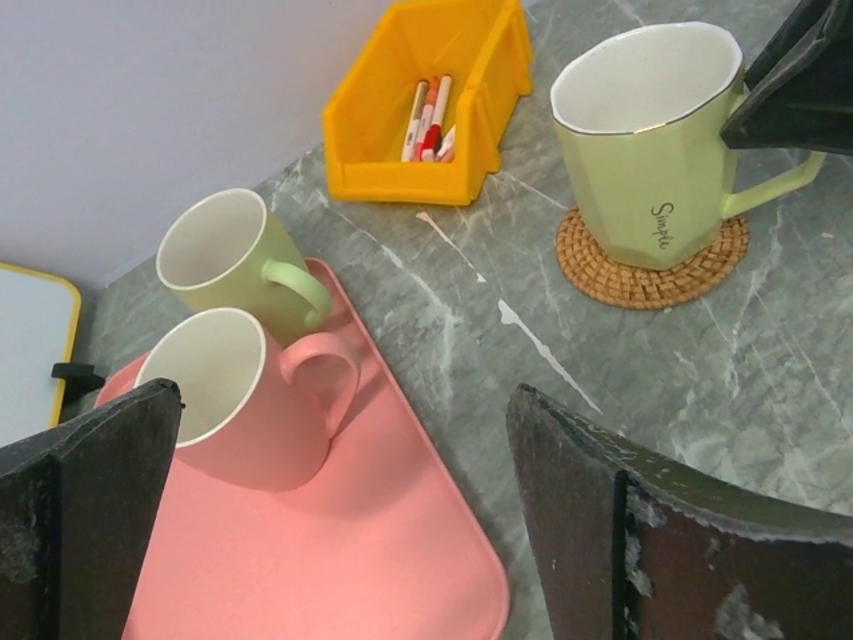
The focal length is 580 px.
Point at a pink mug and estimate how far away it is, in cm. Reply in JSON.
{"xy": [253, 439], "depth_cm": 29.0}
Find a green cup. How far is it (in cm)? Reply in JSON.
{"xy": [284, 299], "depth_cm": 37.0}
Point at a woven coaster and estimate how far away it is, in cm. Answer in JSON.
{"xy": [629, 287], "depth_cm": 34.0}
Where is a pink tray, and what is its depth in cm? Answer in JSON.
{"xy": [351, 559], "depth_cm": 31.9}
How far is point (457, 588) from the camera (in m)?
0.288
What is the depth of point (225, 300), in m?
0.347
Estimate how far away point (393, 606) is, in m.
0.297
